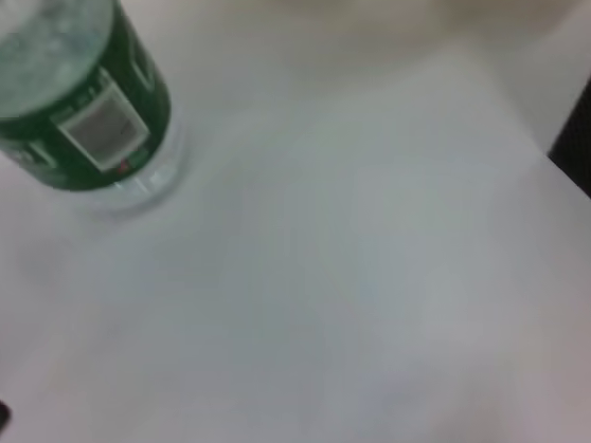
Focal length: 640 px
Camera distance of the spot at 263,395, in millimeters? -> About 226 millimeters.
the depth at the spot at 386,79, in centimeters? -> Looks like 26.2 centimeters.
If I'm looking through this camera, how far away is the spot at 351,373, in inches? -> 8.8 inches.
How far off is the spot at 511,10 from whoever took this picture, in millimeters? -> The camera is 266 millimeters from the spot at 511,10.
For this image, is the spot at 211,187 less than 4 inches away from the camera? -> No.
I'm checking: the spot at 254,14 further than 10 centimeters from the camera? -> Yes.
